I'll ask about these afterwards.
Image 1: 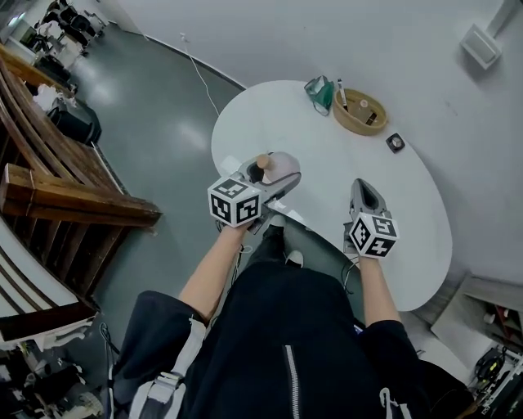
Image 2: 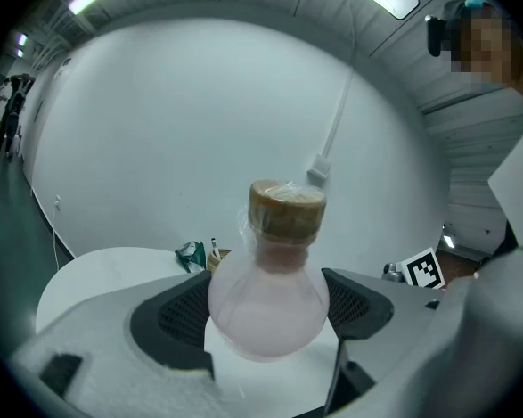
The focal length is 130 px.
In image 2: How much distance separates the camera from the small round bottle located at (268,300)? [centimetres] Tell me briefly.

5.6 centimeters from the camera.

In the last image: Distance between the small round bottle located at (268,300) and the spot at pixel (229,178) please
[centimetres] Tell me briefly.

Best guess: 54.5 centimeters.

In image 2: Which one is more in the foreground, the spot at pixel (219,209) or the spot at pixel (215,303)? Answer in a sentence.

Pretty sure it's the spot at pixel (215,303).

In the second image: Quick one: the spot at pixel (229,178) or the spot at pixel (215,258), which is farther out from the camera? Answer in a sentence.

I'd go with the spot at pixel (229,178).

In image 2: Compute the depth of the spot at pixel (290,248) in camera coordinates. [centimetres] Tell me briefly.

5.6 centimeters from the camera.

